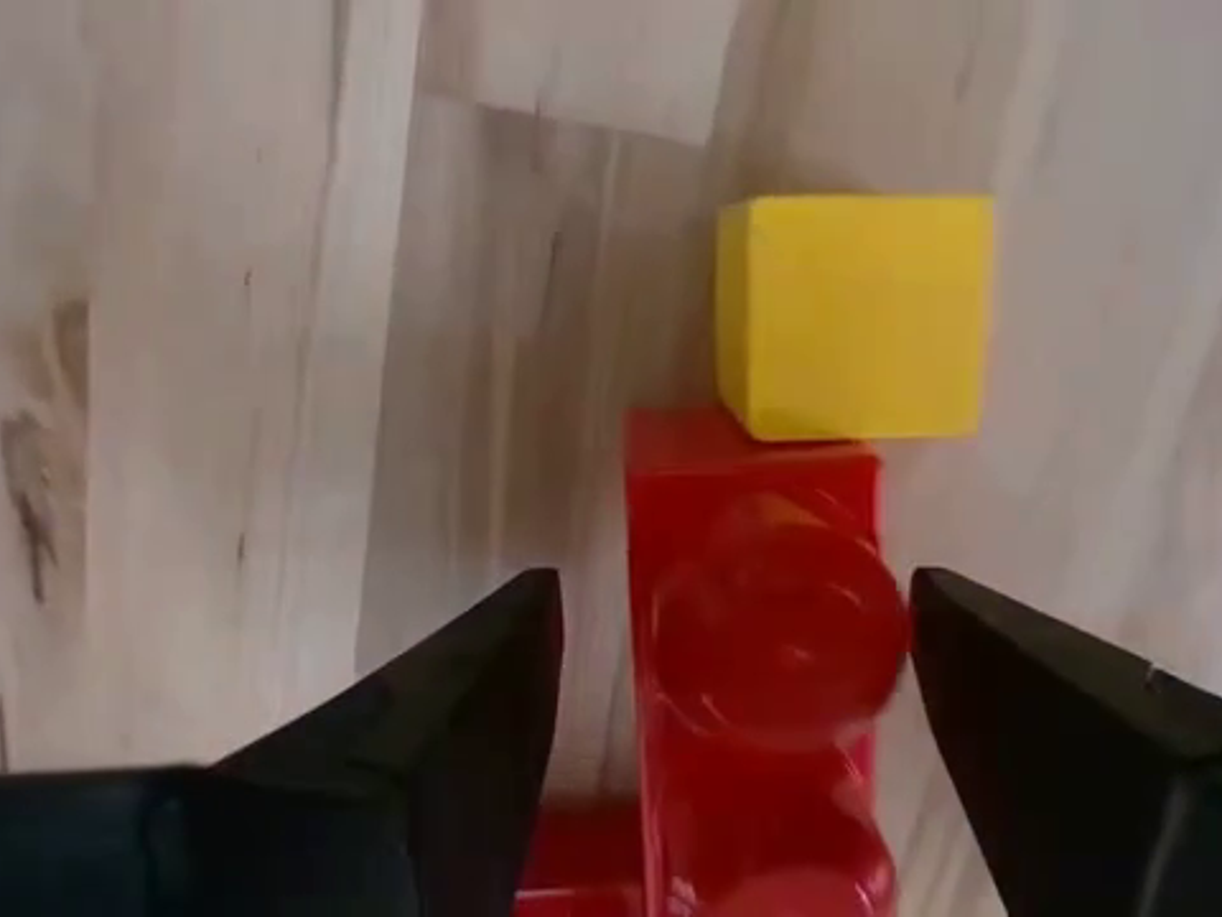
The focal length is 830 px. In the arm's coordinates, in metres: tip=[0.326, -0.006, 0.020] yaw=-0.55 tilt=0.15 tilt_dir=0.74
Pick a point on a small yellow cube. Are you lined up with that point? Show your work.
Small yellow cube: pixel (851, 278)
Where the gripper would land: (746, 600)
Error right in the picture ≈ 0.012 m
Error up in the picture ≈ 0.041 m
Picture right, in the arm's axes = (cos(yaw), sin(yaw)) = (cos(-0.55), sin(-0.55)) = (0.853, -0.523)
Picture up, in the arm's axes = (-sin(yaw), cos(yaw)) = (0.523, 0.853)
Move = error right × picture right + error up × picture up = 0.012 × (0.853, -0.523) + 0.041 × (0.523, 0.853) = (0.032, 0.029) m
Goal = tip + move = (0.326, -0.006) + (0.032, 0.029) = (0.358, 0.023) m
Distance to move = √(0.032² + 0.029²) = 0.043 m
Lined up (within 0.02 m)? 0.043 ≥ 0.02, so no
